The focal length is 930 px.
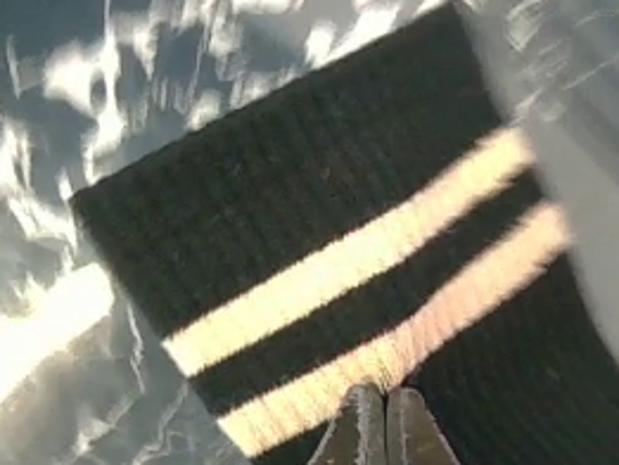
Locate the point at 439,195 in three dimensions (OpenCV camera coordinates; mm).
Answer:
(21, -6, 148)

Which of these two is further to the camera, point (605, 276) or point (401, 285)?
point (605, 276)

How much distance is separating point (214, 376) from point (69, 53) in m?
0.14

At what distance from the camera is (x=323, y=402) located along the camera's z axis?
14.8cm

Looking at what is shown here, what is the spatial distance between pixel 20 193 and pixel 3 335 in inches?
1.46

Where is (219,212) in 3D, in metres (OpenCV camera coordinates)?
(-0.013, -0.003, 0.143)

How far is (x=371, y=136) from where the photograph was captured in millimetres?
146

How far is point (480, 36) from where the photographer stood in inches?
9.83

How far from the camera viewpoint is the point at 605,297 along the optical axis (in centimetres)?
23.1

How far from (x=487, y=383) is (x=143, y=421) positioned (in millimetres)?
109

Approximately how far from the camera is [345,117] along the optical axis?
5.73 inches

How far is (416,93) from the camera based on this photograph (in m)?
0.15

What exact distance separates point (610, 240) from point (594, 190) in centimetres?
1.4

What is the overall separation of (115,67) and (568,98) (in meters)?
0.12

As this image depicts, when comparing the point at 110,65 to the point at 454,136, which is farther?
the point at 110,65

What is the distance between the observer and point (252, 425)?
5.80 inches

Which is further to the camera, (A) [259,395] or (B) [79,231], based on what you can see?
(B) [79,231]

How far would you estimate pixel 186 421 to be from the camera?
232 mm

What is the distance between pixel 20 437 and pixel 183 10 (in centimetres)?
11.9

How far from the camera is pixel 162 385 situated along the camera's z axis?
9.22 inches

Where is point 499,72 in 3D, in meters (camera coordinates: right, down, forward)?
(0.051, -0.042, 0.247)
